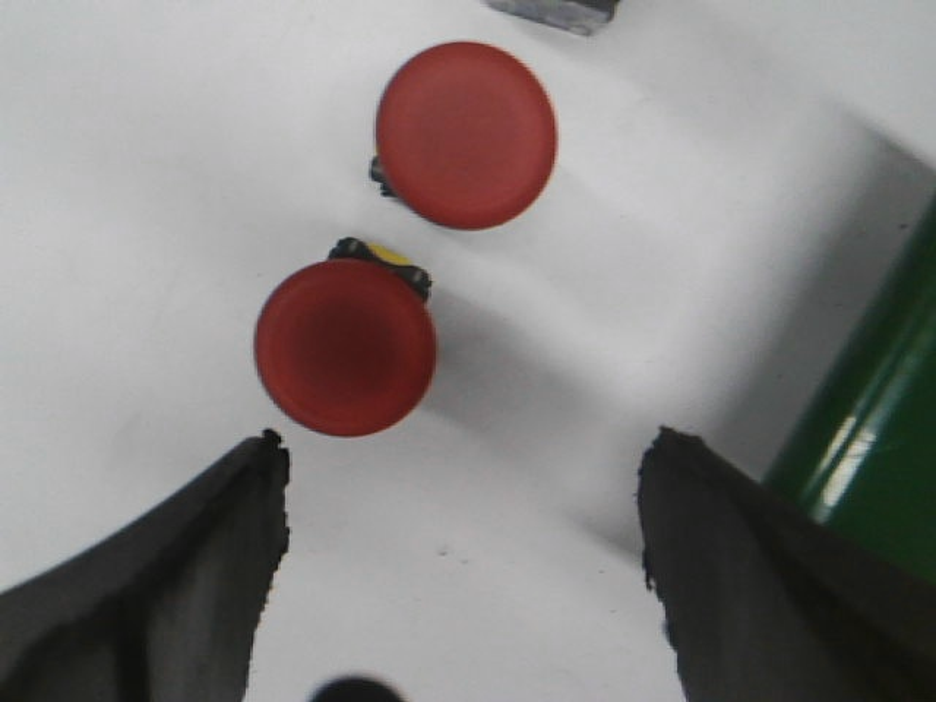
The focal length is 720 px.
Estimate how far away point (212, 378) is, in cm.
22.4
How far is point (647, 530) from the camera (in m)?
0.126
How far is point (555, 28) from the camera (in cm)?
22.0
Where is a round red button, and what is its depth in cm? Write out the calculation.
Position in the image: (465, 123)
Opposite edges: (466, 43), (466, 227)
Size in pixels = 227 - 43 = 184 px
Real size ~ 3.7 cm
Depth = focal length * real size / size in pixels = 720 * 3.7 / 184 = 14.5 cm
